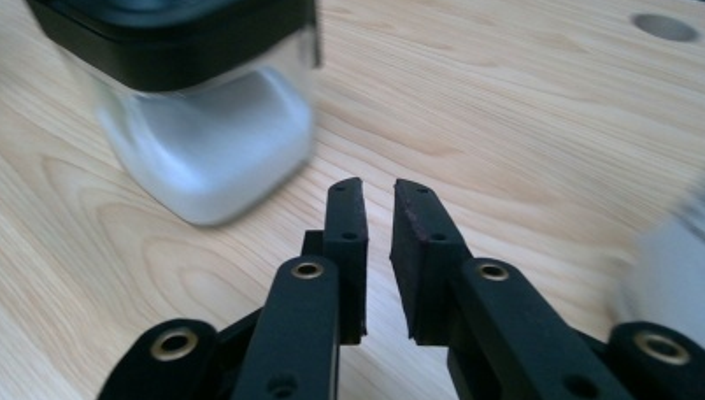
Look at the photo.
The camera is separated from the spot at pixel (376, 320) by 5 inches.
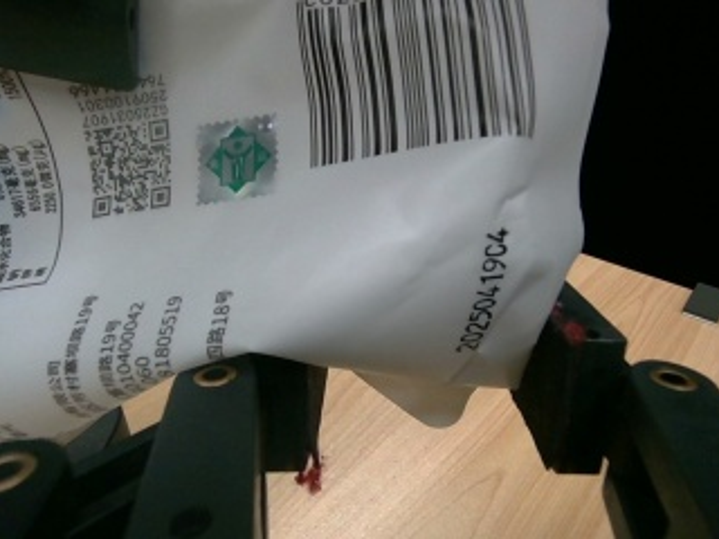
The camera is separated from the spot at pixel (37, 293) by 3 inches.
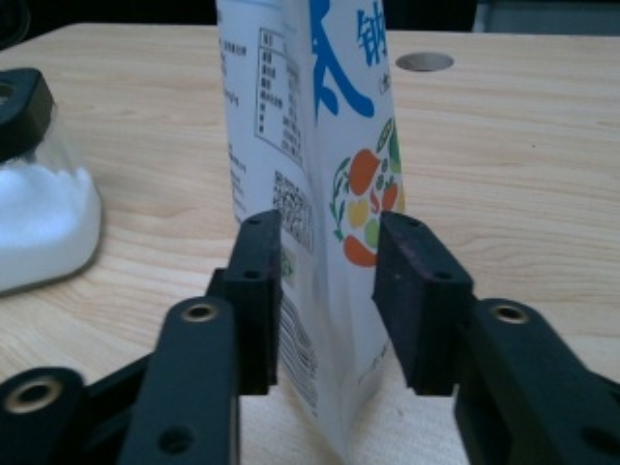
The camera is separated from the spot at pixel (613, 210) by 8 inches.
